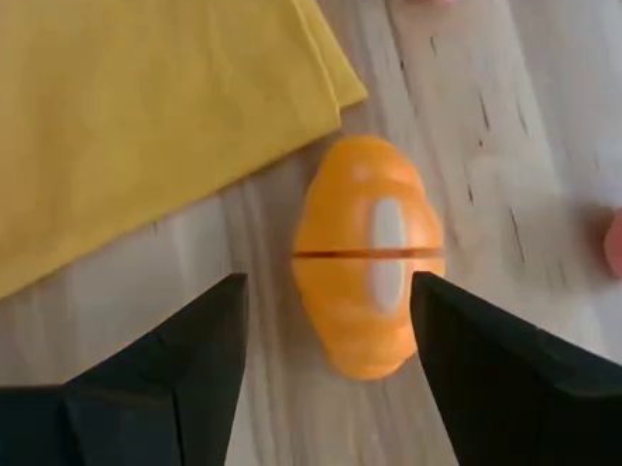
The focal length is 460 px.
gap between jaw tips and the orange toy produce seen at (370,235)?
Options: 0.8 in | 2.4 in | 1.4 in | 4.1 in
0.8 in
